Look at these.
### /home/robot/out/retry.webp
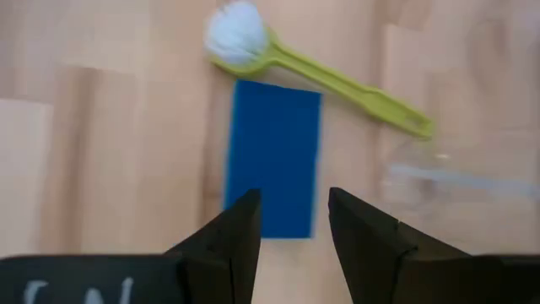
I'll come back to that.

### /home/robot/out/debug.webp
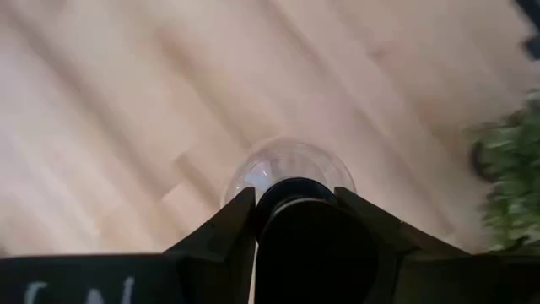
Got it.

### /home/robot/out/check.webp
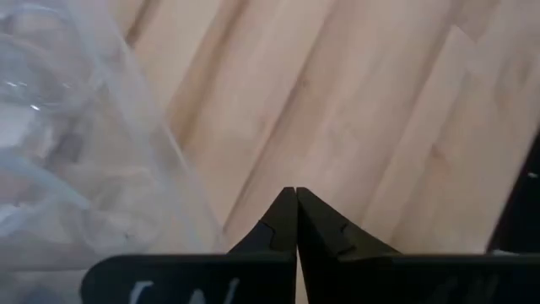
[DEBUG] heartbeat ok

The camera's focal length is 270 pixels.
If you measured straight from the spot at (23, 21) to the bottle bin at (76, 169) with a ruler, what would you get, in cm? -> 11.7
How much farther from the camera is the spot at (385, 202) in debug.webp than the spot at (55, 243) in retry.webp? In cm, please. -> 17.3
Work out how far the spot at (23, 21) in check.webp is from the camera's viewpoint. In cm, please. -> 20.4
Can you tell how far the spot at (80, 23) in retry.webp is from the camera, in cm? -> 17.1
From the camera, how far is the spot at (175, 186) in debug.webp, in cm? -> 36.0
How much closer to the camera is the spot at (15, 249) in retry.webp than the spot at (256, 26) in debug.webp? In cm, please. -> 17.2
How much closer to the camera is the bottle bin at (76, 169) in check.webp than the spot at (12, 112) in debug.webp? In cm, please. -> 15.1
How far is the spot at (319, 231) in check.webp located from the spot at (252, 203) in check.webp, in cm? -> 20.1
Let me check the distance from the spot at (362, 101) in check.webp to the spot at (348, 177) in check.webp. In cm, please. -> 8.3
